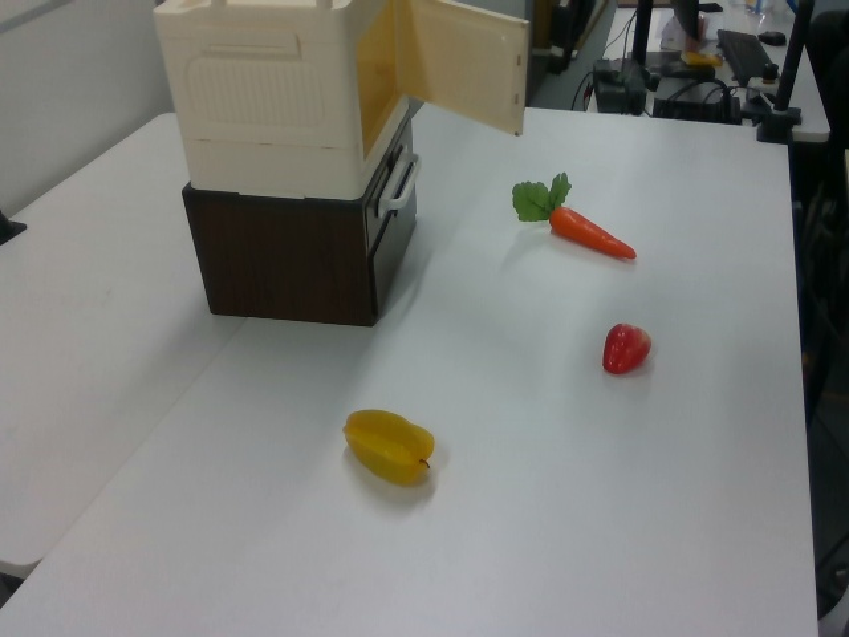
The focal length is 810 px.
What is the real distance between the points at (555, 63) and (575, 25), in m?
0.054
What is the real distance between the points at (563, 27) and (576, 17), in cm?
3.7
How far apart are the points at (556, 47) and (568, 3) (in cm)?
7.0
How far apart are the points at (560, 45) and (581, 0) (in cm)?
6.0
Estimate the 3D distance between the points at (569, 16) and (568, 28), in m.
0.018
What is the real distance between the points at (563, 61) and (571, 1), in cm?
8.7
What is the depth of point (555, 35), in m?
1.050
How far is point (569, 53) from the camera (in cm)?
110.8
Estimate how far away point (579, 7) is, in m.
1.035
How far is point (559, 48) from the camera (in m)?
1.070
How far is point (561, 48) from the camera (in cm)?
106.8
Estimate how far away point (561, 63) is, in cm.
108.4
